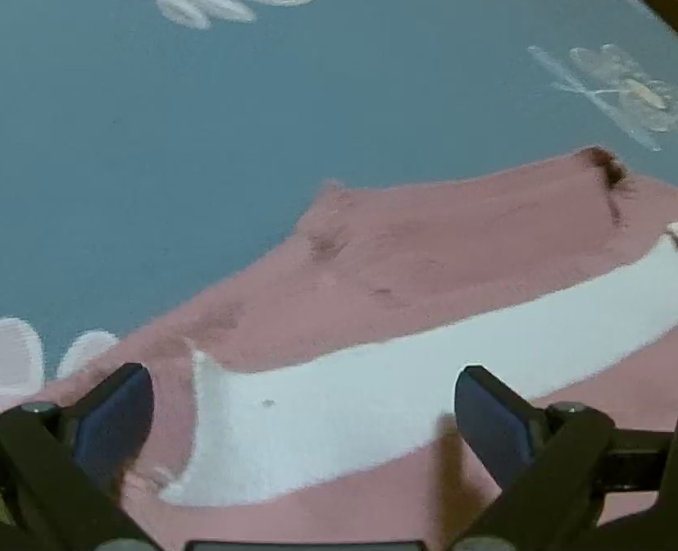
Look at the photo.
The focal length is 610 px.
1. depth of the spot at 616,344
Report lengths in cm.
around 22.7 centimeters
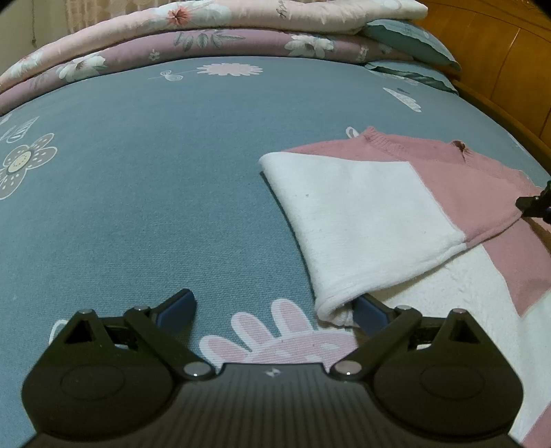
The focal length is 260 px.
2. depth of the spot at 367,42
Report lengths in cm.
around 67.6 centimeters
